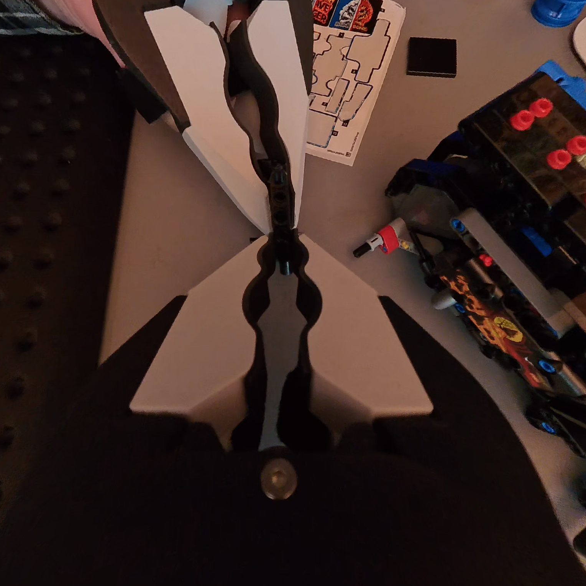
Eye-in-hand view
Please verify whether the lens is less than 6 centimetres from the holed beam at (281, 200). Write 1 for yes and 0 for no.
0
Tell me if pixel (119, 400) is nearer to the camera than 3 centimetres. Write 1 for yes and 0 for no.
0
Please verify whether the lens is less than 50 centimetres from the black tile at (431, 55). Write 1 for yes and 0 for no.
1
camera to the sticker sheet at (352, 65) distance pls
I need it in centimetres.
around 20.9 centimetres
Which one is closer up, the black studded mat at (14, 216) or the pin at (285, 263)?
the pin
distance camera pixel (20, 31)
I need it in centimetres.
around 18.6 centimetres
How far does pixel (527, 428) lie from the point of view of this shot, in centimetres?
around 16.1 centimetres
